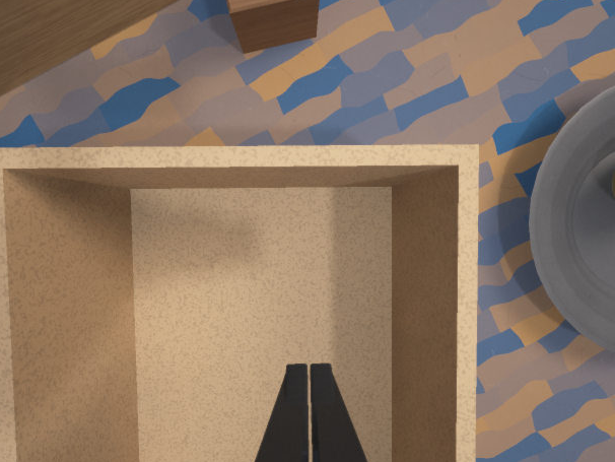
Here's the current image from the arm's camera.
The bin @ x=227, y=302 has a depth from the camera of 18.3 centimetres.
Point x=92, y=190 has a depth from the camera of 14.7 centimetres.
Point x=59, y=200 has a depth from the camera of 12.7 centimetres.
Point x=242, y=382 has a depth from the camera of 18.5 centimetres.
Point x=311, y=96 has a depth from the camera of 18.3 centimetres.
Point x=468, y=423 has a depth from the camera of 10.9 centimetres.
